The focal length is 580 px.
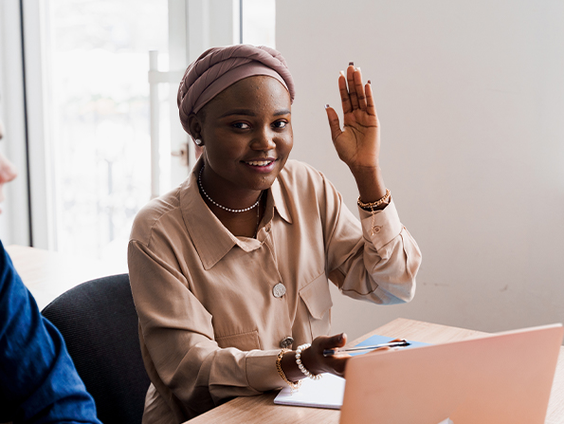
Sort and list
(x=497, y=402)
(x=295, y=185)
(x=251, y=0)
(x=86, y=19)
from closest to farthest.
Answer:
(x=497, y=402), (x=295, y=185), (x=251, y=0), (x=86, y=19)

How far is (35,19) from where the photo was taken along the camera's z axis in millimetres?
3154

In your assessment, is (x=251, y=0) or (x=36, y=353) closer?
(x=36, y=353)

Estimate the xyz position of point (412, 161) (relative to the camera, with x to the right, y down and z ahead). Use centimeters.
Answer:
(45, -17, 200)

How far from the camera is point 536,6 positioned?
1.72 m

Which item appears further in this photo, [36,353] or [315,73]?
[315,73]

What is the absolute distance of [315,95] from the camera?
7.31ft

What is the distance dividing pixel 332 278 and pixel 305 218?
8.0 inches

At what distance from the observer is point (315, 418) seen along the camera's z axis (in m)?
0.98

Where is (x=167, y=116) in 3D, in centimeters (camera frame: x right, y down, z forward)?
(-55, -46, 279)

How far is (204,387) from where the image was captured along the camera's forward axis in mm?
1074

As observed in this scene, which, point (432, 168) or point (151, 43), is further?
point (151, 43)

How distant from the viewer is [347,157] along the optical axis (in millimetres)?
1324

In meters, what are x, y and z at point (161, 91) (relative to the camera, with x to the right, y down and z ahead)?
(-0.57, -0.57, 2.76)

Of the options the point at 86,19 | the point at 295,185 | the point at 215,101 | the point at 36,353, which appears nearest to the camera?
the point at 36,353

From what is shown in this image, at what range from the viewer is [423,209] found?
200 cm

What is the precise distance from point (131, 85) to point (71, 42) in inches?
19.6

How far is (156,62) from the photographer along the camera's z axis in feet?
9.02

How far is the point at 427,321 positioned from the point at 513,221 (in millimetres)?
468

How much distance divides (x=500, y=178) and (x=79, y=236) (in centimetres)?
238

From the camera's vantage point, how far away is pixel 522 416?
73 cm

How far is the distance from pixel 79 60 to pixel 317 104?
5.05ft

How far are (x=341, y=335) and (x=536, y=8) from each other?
4.42 ft
